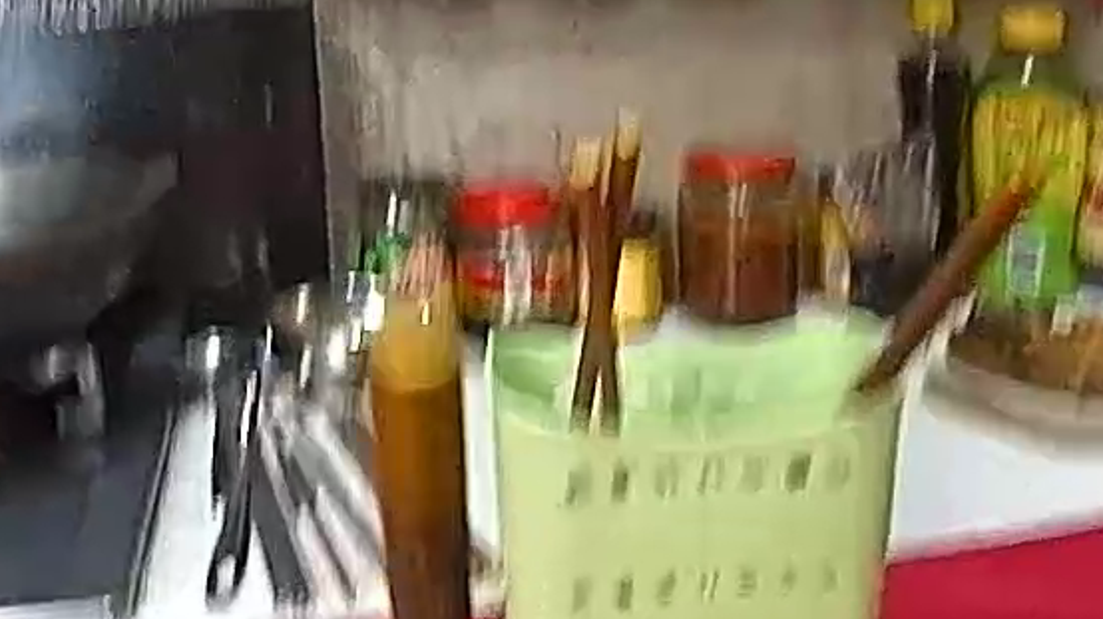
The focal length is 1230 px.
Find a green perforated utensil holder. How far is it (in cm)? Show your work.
Position in the image: (695, 554)
Edges: (501, 548), (887, 533)
Size in the image = √((887 − 501)² + (548 − 533)²) = 386 px
Actual size ≈ 13.3 cm
Depth = focal length × actual size / size in the image = 1230 × 13.3 / 386 = 42.4 cm
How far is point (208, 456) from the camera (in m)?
0.73
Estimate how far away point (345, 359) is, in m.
0.78
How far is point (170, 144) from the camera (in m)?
0.87
